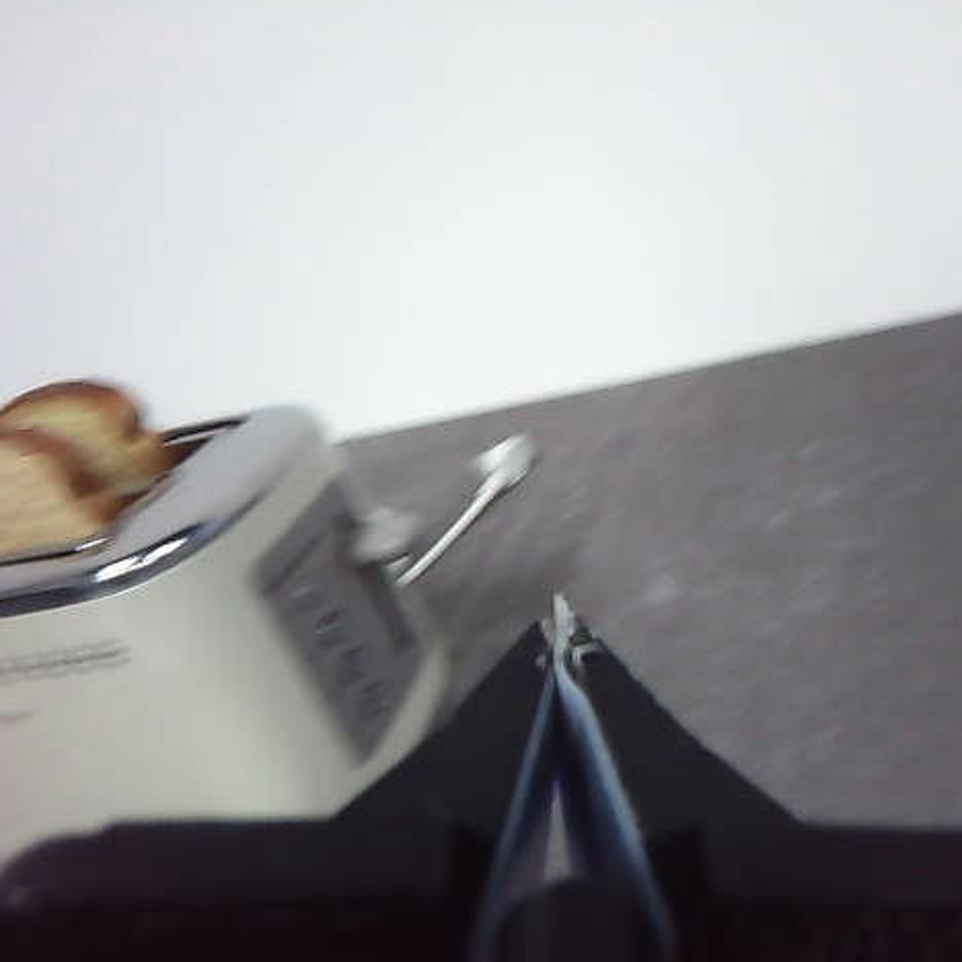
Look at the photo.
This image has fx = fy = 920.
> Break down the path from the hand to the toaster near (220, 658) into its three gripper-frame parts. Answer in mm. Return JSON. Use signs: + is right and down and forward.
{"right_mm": -129, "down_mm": 126, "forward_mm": 191}
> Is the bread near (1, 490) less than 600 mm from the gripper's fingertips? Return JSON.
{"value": true}
